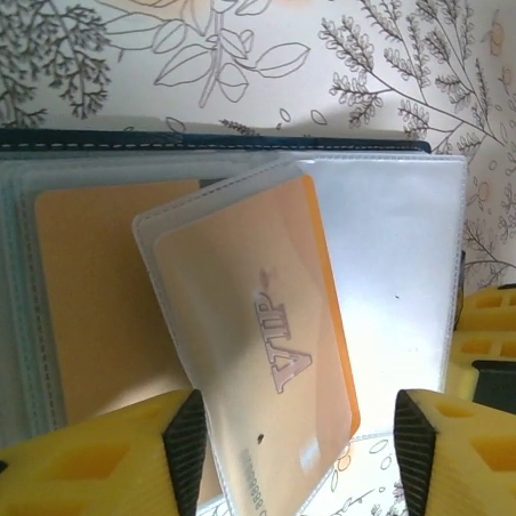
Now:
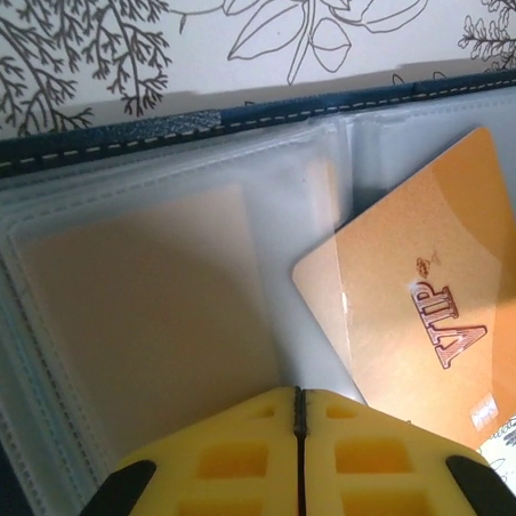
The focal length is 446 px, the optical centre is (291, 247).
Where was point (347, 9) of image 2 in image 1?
[245, 58]
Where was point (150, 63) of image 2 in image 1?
[94, 81]
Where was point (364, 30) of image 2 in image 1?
[258, 74]
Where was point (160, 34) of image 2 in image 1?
[103, 61]
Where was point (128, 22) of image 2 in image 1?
[79, 50]
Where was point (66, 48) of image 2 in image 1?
[30, 63]
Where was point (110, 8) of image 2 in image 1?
[66, 38]
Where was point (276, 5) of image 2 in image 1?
[192, 50]
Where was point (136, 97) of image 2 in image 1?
[82, 105]
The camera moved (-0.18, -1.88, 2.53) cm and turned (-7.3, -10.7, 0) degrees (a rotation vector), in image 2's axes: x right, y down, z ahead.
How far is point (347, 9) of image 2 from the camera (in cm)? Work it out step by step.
In image 1: (245, 58)
Lens distortion: small
With the camera's turn undone = (245, 58) rotated by (7.3, 10.7, 0) degrees = (328, -13)
Disparity in y = -13 - 9 = -22 px
Pixels from centre = -13 - 247 = -260 px
Depth = (focal length · move down - pixels from centre · move ahead) / disparity = (446 · (-1.88) - (-260) · 2.53) / (-22) = (-838.48 - (-657.8)) / (-22) = -180.68 / (-22) = 8.2 cm
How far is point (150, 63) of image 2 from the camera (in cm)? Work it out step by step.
In image 1: (94, 81)
Lens distortion: small
With the camera's turn undone = (94, 81) rotated by (7.3, 10.7, 0) degrees = (179, 26)
Disparity in y = 26 - 63 = -37 px
Pixels from centre = 26 - 247 = -221 px
Depth = (focal length · move down - pixels from centre · move ahead) / disparity = (446 · (-1.88) - (-221) · 2.53) / (-37) = (-838.48 - (-559.13)) / (-37) = -279.35 / (-37) = 7.6 cm
